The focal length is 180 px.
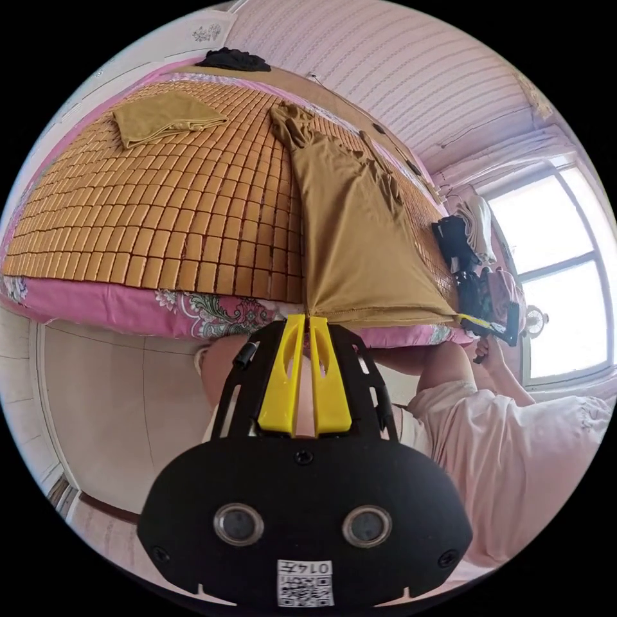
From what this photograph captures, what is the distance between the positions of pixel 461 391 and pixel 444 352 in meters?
0.26

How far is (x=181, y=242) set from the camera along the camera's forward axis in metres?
0.20

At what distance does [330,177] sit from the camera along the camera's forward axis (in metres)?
0.39

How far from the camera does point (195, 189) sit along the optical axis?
214 millimetres

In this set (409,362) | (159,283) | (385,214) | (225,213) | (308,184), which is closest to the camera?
(159,283)

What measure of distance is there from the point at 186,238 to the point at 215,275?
0.237 feet

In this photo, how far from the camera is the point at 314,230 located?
0.31m

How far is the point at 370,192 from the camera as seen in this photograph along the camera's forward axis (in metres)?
0.48

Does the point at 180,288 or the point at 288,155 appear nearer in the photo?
the point at 180,288

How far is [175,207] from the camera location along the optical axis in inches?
7.71

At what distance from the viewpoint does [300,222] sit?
31.0 cm

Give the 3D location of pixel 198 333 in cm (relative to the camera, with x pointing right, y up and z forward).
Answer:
(-16.0, -2.8, 22.9)

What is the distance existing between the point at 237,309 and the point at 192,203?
183 mm

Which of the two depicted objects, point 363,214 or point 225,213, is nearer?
point 225,213

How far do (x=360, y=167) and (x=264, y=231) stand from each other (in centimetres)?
51.9

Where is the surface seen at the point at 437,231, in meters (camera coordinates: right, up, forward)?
(0.659, 0.429, 0.742)

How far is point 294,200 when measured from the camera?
1.020 feet

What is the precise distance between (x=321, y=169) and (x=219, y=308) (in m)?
0.43

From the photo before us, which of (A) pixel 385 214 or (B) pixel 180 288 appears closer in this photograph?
(B) pixel 180 288

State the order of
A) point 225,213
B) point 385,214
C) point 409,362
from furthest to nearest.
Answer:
point 409,362
point 385,214
point 225,213

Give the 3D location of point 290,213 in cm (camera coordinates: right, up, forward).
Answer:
(-3.7, 18.5, 30.0)

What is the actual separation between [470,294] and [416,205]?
0.54m

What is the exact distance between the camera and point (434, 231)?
2.475 feet
